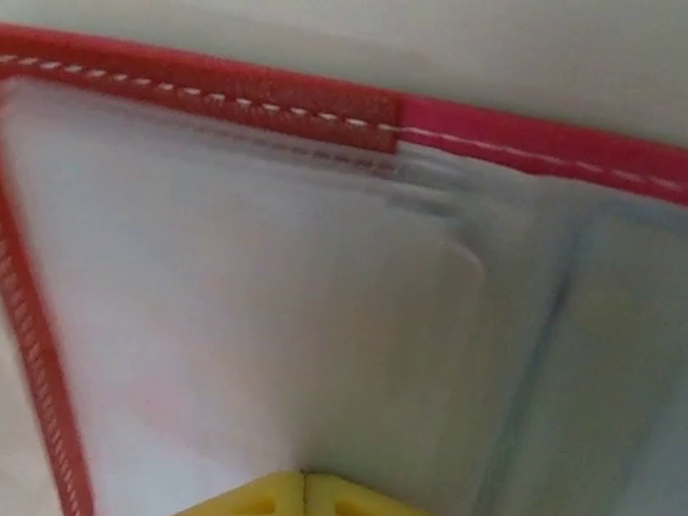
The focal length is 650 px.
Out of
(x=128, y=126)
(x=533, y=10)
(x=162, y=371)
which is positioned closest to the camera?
(x=533, y=10)

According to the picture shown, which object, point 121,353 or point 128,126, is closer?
point 128,126

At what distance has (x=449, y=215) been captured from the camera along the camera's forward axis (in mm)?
67

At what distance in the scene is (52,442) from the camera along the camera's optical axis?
0.12 m

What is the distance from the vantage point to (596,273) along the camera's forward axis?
64mm

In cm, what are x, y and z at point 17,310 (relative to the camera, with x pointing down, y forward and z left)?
(0.9, 10.4, 5.4)

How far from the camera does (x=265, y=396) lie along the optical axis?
91 mm

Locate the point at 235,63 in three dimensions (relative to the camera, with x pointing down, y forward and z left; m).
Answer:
(-0.020, 0.068, 0.011)

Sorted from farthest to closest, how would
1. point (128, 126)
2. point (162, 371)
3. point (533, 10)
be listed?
1. point (162, 371)
2. point (128, 126)
3. point (533, 10)

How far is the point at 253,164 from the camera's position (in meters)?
0.07

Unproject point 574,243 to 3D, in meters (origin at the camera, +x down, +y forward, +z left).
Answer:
(-0.001, 0.064, -0.022)

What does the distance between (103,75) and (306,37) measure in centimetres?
2.6

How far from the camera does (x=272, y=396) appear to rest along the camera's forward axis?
0.296ft

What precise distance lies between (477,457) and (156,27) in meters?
0.06

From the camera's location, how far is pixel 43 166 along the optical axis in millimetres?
85

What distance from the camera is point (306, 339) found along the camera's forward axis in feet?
0.27

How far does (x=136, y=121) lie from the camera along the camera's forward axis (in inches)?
2.96

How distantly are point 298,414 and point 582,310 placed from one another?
4.2 cm

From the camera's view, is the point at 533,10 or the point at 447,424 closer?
the point at 533,10

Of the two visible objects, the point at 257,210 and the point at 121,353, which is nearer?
the point at 257,210

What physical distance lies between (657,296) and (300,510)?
1.82 inches

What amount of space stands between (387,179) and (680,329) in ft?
0.10

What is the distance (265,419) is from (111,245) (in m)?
0.03
